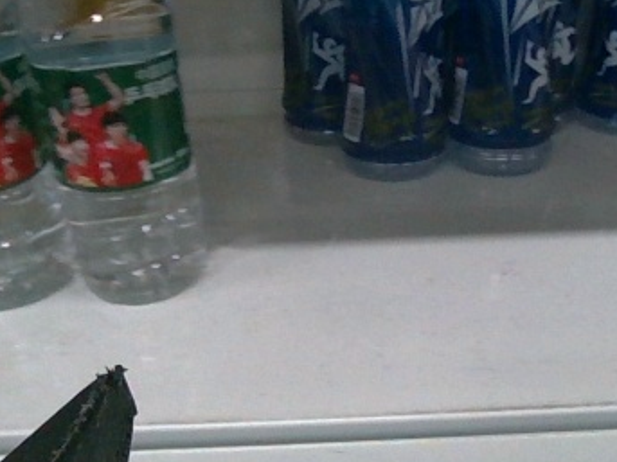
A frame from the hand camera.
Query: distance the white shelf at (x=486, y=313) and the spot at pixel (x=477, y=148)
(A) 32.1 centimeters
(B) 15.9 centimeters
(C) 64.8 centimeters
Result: B
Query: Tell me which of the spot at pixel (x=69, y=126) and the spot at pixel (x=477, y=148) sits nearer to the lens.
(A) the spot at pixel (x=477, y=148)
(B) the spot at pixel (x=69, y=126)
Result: B
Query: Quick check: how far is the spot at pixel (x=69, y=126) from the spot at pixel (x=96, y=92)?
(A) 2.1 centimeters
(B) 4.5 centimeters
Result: A
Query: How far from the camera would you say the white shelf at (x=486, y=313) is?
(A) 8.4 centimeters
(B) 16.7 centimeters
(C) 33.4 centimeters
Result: C
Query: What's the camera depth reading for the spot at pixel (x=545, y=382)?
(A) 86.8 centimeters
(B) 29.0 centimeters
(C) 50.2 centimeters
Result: B
